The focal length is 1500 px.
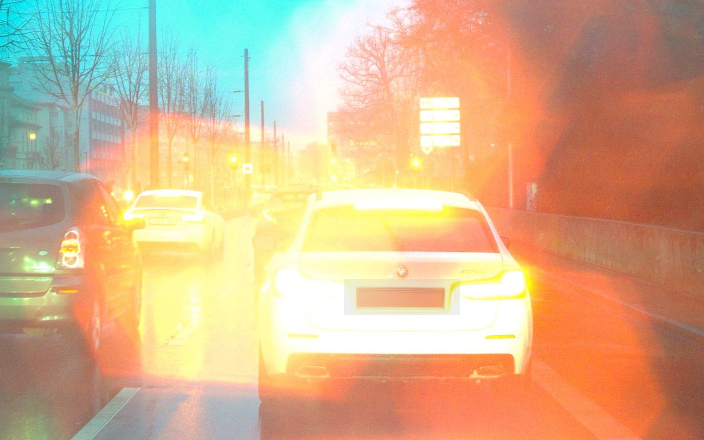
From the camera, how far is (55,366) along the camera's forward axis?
11656mm

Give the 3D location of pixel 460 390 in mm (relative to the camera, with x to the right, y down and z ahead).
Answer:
(665, 1041, 9250)

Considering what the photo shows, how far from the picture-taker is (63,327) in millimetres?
11672

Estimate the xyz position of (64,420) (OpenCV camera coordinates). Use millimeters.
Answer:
(-2226, 1539, 11611)

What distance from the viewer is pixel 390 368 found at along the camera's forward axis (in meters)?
9.18

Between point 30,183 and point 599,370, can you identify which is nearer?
point 599,370

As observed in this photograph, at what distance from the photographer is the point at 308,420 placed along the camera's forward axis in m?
9.09

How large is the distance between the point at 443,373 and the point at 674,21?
756 inches

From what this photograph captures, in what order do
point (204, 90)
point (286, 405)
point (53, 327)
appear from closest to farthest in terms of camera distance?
point (286, 405) < point (53, 327) < point (204, 90)

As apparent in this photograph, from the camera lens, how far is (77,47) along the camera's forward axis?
35.4 meters

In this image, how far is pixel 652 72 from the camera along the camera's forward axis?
30160mm

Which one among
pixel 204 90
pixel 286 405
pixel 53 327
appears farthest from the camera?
pixel 204 90

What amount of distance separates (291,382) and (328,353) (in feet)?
0.94

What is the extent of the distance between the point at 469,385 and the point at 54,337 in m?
3.95

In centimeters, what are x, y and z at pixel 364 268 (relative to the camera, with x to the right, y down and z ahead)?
(7, 30, 920)

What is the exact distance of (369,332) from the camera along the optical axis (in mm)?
9202

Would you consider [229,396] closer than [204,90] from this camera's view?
Yes

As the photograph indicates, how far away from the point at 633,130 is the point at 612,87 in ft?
3.32

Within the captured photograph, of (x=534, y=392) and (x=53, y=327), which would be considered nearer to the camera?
(x=534, y=392)

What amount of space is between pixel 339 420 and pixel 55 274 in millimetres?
3537

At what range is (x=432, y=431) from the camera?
919 cm

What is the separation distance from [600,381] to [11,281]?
16.0 feet

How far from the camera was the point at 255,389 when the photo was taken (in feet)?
29.9
